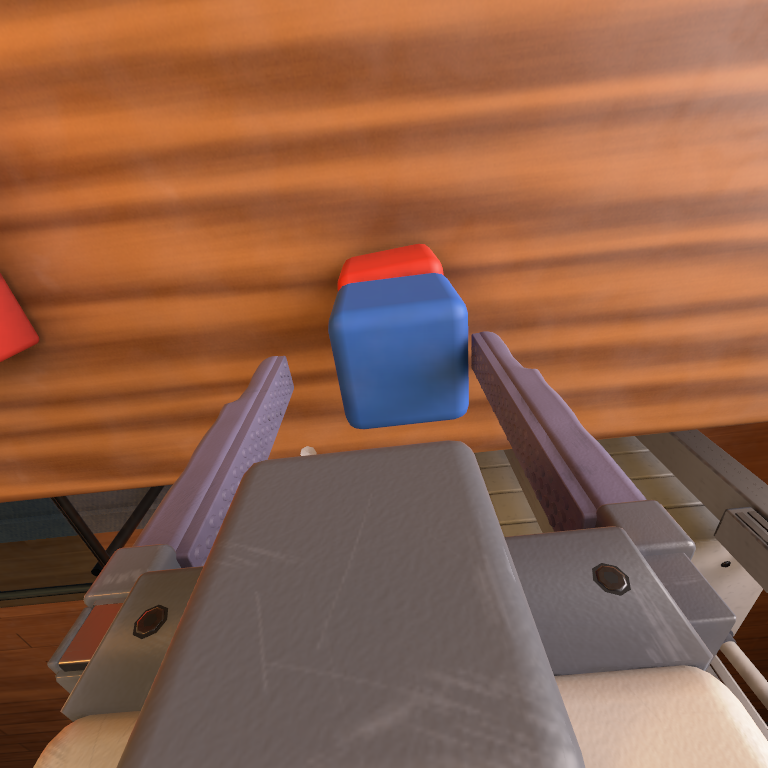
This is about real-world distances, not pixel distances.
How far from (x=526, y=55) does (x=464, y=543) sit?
268 mm

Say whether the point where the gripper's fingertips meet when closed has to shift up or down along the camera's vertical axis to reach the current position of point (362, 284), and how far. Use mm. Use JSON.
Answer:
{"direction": "up", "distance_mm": 40}

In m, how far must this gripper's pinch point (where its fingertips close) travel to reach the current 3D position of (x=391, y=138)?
0.146

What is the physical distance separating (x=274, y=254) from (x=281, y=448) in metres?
0.165

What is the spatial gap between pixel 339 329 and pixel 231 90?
16.6 cm

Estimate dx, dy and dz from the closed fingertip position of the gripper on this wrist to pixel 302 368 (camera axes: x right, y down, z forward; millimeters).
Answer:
(-62, -2, 126)

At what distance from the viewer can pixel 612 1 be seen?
196 millimetres

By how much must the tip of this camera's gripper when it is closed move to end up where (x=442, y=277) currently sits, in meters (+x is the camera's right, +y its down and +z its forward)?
(0.031, -0.043, 0.019)

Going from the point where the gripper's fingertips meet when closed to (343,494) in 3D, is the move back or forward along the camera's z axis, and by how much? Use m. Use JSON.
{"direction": "back", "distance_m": 0.125}

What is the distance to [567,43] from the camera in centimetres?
20.4

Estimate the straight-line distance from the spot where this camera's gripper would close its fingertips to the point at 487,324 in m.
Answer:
0.142

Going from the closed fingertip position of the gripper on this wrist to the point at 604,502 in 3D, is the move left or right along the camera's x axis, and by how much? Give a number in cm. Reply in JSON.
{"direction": "right", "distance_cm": 4.7}

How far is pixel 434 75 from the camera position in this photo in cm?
20.9

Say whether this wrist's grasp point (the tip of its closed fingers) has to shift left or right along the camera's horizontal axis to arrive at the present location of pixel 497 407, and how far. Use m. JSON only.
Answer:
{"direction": "right", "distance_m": 0.041}

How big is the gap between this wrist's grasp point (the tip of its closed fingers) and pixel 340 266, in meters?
0.117

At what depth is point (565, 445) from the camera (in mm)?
93

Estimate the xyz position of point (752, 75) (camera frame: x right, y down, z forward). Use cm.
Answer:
(20.8, -17.4, 21.3)

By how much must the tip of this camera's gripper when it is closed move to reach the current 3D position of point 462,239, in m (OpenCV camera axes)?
(0.054, -0.086, 0.083)

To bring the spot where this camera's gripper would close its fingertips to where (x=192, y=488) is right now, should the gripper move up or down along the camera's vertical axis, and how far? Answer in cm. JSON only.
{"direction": "down", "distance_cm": 3.6}

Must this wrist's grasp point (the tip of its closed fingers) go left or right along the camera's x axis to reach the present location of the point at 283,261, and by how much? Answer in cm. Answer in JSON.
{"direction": "left", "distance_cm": 6.6}
